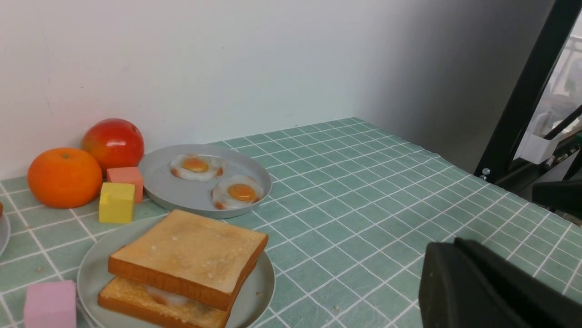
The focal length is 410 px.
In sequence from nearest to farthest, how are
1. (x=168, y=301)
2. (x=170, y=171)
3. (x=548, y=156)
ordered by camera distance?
(x=168, y=301) → (x=170, y=171) → (x=548, y=156)

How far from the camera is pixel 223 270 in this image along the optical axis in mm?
378

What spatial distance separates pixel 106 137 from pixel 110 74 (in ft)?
0.293

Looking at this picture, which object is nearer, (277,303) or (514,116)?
(277,303)

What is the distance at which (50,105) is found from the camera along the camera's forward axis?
51.4 centimetres

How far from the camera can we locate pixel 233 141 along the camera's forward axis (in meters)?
0.787

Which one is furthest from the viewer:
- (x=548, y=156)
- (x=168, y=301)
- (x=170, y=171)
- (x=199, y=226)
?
(x=548, y=156)

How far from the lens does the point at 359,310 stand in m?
0.440

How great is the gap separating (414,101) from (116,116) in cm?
97.9

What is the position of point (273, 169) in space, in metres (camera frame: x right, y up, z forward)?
(-0.034, -0.001, 0.723)

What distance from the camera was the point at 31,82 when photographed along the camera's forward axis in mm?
487

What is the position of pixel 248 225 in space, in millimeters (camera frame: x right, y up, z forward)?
(-60, -75, 547)

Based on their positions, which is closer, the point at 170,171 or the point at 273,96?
the point at 170,171

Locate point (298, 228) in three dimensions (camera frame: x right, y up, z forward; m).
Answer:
(0.008, -0.081, 0.566)

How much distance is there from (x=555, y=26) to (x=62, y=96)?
889mm

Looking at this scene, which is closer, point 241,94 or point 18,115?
point 18,115

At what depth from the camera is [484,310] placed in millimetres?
85

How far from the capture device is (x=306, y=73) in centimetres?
85.3

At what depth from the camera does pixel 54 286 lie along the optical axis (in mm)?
337

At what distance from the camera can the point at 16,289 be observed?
1.205ft

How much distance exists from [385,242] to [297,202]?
14.3 cm

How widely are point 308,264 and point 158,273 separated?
194 millimetres

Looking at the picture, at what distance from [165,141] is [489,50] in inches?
55.53
